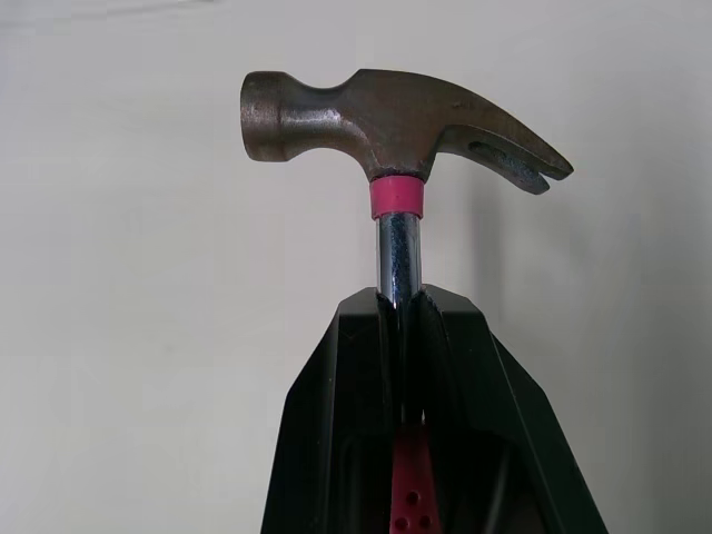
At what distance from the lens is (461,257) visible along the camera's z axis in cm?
17.8

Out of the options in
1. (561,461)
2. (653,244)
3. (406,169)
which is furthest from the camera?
(653,244)

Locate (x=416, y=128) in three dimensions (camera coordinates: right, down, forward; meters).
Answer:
(0.013, -0.030, 0.095)

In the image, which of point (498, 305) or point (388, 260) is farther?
point (498, 305)

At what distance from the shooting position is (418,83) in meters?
0.096

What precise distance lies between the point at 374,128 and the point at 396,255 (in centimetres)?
2.8

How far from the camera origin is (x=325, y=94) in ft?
0.319

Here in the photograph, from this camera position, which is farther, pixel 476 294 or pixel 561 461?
pixel 476 294

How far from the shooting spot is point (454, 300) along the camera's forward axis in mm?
85

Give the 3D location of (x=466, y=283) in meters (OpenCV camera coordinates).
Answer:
(0.043, 0.007, 0.175)

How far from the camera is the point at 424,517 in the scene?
8.2cm

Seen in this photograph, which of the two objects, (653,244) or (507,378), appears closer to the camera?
(507,378)

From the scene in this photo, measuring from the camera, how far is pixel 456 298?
0.087 meters

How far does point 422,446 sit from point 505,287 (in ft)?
0.344

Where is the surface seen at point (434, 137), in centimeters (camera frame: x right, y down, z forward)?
(1.7, -2.8, 9.5)

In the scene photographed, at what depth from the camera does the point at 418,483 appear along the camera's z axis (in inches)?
3.23

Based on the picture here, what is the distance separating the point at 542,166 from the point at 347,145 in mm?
44

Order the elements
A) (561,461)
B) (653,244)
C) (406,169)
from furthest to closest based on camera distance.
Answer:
(653,244) > (406,169) > (561,461)

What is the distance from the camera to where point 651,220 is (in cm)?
17.3

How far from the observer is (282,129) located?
3.82 inches

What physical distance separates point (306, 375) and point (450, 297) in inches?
1.38

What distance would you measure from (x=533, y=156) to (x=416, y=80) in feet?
0.101

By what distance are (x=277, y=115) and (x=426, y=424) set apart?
0.233 ft
